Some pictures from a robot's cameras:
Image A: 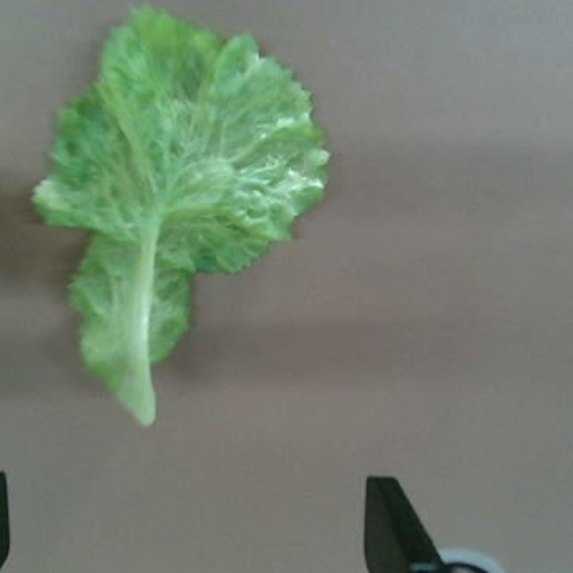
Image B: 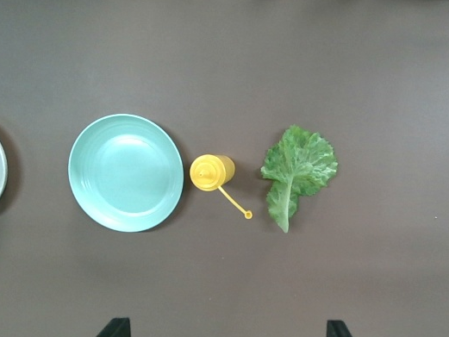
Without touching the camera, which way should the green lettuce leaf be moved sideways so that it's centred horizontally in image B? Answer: Left
